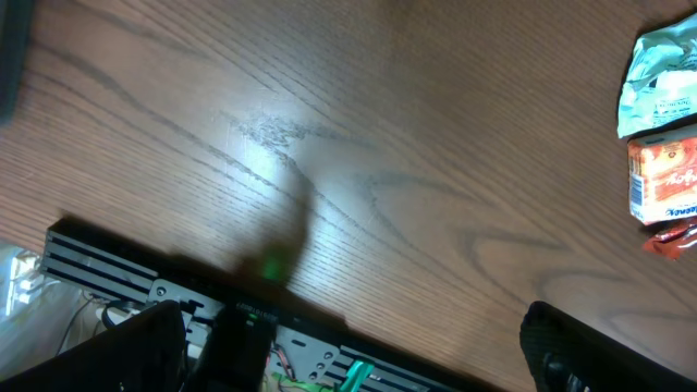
Which one is more distant from the lens: the spot at pixel (194, 23) or the spot at pixel (73, 223)?
=> The spot at pixel (73, 223)
Give the depth of the spot at pixel (60, 115) relative to the camera.
=> ~29.4 centimetres
Need depth of the spot at pixel (132, 321) from the camera.
=> ~7.8 centimetres
quick check: the spot at pixel (240, 316) or the spot at pixel (500, 59) closer to cam?
=> The spot at pixel (500, 59)
Along the viewing direction, how far away is the spot at pixel (45, 59)?
=> ~27.4 centimetres
How far apart, point to point, are the spot at pixel (500, 59) and the spot at pixel (45, 59)?
=> ~35.3 centimetres
